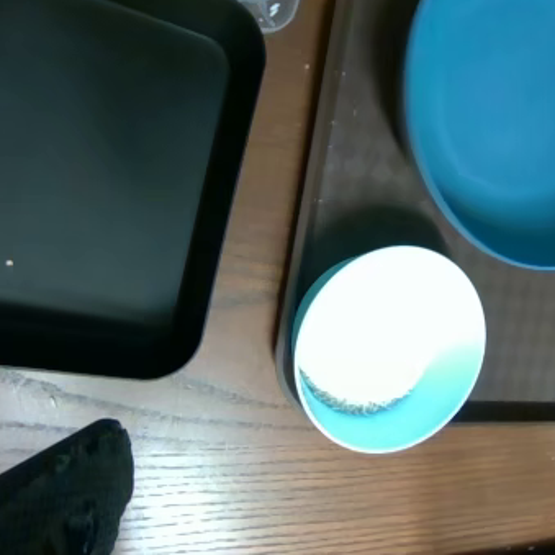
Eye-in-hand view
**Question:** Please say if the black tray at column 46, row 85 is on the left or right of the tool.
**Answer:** left

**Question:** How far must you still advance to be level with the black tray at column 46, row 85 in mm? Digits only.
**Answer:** 193

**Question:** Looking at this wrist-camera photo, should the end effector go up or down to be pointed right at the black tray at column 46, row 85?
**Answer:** up

